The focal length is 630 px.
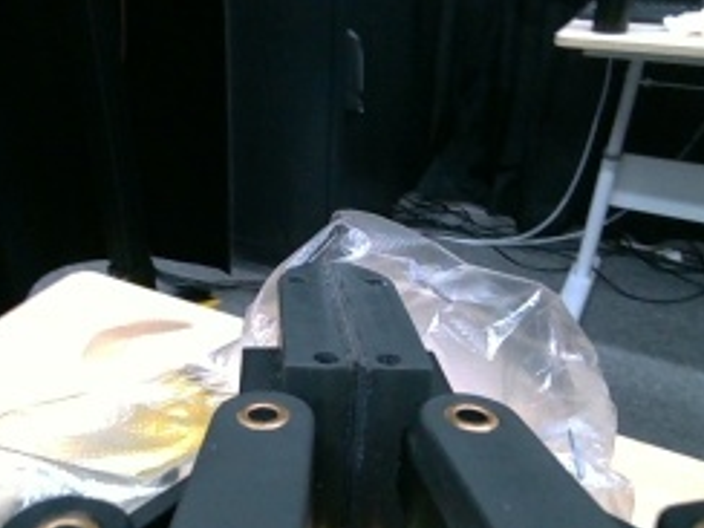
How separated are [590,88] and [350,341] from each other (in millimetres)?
1931

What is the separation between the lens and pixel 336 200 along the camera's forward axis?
65.22 inches

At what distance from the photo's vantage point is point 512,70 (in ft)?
6.50

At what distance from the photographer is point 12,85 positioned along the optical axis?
138.3cm

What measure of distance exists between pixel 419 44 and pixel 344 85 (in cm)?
50.2

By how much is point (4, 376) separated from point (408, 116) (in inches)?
64.95

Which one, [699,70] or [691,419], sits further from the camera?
[699,70]

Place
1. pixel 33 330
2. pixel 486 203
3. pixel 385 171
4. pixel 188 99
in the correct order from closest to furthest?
pixel 33 330
pixel 188 99
pixel 385 171
pixel 486 203

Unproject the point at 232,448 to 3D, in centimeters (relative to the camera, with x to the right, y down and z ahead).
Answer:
(-1.3, 1.9, 6.5)

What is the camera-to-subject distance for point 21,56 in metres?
1.38

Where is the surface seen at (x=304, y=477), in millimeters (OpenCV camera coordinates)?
(-5, 21, 61)

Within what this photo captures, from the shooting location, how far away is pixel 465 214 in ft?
7.41

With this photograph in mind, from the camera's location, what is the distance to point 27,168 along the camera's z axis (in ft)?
4.87

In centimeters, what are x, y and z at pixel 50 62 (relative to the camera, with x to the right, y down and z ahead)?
(-71.2, -47.9, 140.8)

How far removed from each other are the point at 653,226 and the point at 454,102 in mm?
734

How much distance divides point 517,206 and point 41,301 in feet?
5.79

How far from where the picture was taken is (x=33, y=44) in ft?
4.57

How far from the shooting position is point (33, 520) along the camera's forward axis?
0.175 ft

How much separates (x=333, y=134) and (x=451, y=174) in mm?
828

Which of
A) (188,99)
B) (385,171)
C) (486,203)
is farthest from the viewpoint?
(486,203)

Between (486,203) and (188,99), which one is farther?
(486,203)

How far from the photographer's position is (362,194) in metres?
1.85

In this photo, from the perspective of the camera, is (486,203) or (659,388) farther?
(486,203)
